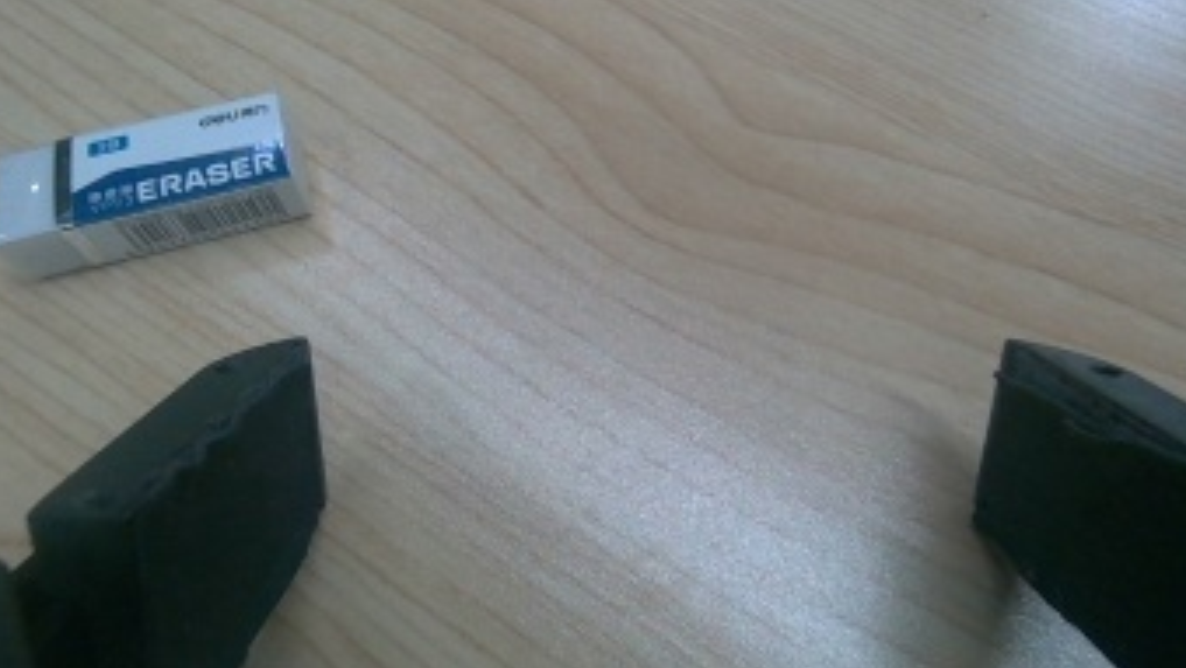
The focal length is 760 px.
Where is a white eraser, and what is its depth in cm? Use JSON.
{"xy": [145, 187], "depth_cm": 11.1}
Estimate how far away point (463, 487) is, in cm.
10.2
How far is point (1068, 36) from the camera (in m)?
0.141
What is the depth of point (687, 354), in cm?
11.1
